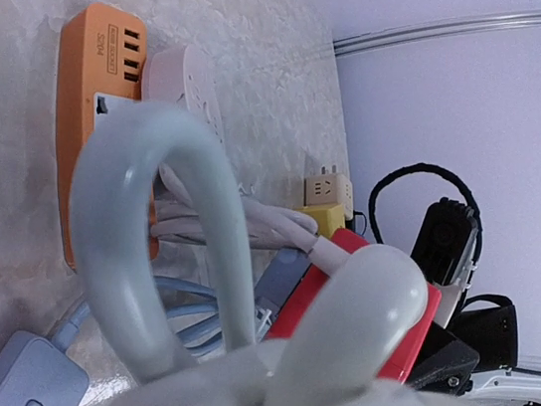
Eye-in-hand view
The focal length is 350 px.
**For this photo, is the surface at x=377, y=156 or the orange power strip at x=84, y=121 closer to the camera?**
the orange power strip at x=84, y=121

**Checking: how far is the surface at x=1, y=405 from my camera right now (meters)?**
0.106 m

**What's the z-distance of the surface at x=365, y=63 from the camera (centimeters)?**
80.3 cm

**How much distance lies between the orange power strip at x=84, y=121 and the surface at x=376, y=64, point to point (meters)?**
0.779 m

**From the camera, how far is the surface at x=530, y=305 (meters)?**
0.588 m

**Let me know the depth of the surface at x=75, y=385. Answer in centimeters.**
14.2 cm

